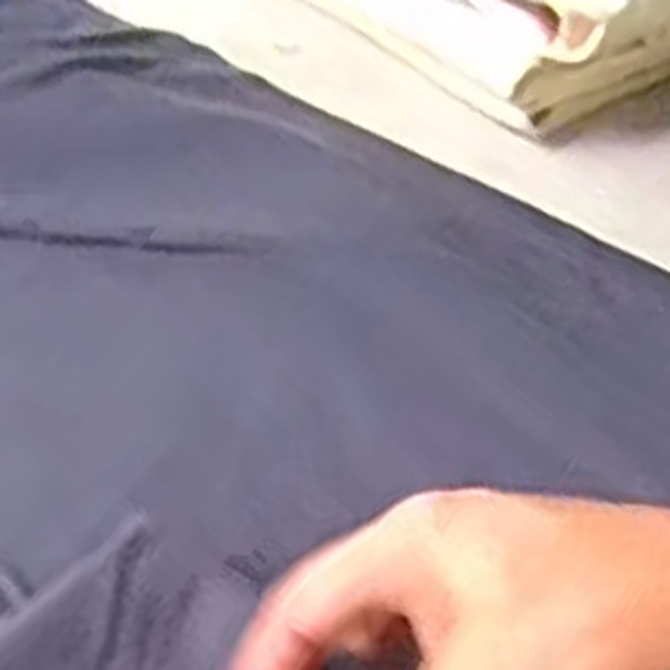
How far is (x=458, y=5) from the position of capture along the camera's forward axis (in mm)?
647

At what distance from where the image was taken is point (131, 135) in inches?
23.91

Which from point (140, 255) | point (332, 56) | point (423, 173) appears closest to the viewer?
point (140, 255)

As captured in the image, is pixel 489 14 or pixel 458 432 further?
pixel 489 14

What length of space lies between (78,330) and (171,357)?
41mm

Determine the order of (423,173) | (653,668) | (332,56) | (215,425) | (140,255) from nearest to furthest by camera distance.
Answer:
1. (653,668)
2. (215,425)
3. (140,255)
4. (423,173)
5. (332,56)

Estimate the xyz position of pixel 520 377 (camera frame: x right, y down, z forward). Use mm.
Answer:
(71, 16, 509)

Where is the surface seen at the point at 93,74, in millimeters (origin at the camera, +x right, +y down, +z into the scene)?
(-114, -124, 639)

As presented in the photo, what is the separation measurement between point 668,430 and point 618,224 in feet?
0.462

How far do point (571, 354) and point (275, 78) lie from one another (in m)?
0.276

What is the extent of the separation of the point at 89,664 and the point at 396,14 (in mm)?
406

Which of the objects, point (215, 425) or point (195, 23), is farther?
point (195, 23)

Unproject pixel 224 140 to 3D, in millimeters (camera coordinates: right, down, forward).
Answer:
(-50, -89, 614)

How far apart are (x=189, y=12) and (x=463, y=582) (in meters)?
0.521

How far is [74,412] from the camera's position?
48.8cm

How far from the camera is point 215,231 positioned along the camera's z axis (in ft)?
1.863

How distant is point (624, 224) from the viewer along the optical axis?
601mm

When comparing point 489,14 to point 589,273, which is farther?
point 489,14

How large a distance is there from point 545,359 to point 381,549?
0.197 metres

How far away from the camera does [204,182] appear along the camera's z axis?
0.585m

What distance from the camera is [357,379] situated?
49.7 centimetres

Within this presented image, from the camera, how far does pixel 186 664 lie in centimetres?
37.8

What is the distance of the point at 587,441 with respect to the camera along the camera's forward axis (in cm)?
48.2
